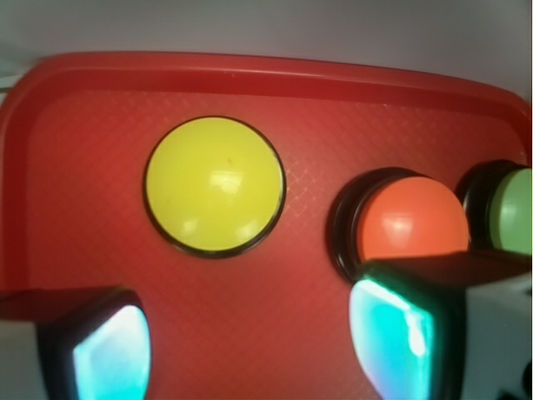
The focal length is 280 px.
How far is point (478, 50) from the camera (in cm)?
15.4
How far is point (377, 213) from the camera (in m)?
0.155
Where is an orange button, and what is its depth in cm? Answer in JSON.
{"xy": [414, 220], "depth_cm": 15.5}
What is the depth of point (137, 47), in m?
0.158
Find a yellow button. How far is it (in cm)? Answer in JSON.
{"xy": [215, 184], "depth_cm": 14.2}
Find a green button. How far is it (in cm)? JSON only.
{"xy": [510, 210], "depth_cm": 16.7}
